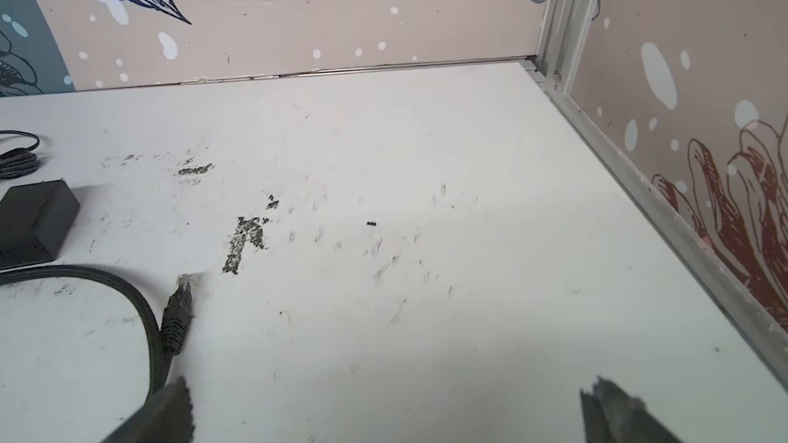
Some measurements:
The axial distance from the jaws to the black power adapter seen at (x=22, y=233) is 6 in.
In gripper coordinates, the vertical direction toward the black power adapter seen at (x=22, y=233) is down.
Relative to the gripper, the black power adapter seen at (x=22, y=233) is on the left.
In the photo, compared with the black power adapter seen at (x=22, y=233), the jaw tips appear lower.
